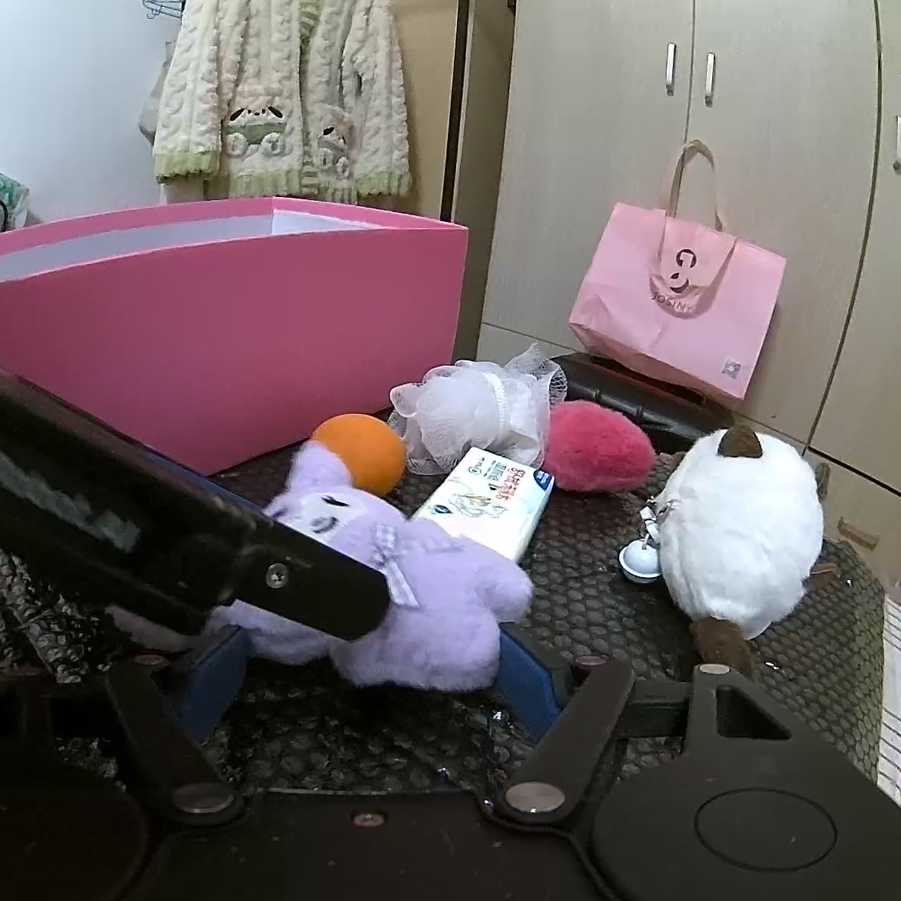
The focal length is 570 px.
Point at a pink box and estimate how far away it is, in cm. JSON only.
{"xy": [214, 331], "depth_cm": 22.4}
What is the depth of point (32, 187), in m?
1.120
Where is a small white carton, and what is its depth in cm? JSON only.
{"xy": [490, 501], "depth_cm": 22.7}
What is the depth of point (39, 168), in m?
1.106
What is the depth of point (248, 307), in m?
0.230
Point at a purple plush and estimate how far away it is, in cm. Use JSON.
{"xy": [452, 590], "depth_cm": 14.8}
